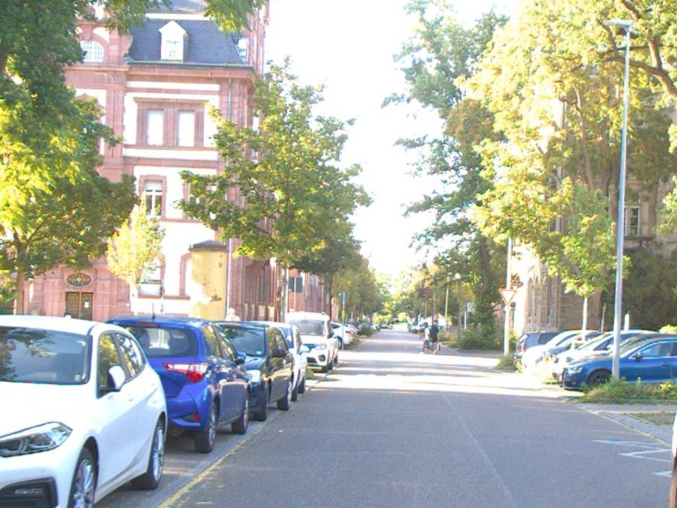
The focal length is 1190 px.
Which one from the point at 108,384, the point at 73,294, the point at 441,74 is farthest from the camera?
the point at 441,74

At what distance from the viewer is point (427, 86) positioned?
2850 inches

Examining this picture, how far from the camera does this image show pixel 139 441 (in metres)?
9.77

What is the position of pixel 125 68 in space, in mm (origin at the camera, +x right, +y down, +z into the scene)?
(-12421, -10276, 70620)

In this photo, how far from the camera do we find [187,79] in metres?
70.9

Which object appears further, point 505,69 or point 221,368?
point 505,69

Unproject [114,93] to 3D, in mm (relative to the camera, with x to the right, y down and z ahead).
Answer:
(-13045, -8901, 70705)

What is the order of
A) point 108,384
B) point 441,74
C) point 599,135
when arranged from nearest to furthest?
point 108,384
point 599,135
point 441,74

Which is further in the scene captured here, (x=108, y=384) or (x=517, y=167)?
(x=517, y=167)

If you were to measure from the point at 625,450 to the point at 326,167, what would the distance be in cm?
1874

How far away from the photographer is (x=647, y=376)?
90.8 feet

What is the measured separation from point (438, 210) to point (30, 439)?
223 feet

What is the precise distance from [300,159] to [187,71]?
37678 millimetres

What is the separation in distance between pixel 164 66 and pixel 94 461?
64150mm

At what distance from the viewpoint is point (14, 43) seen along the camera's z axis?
1639cm

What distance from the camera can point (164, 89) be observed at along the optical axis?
71.2 meters

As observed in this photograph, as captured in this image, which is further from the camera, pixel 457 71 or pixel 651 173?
pixel 457 71

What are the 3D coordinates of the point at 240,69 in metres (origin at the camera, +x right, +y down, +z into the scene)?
(-5.69, -10.27, 70.48)

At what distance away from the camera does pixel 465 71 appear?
73.5 metres

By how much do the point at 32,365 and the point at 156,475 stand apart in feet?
4.81

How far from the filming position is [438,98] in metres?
72.6

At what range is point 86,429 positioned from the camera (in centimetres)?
809

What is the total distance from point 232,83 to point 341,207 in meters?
38.8
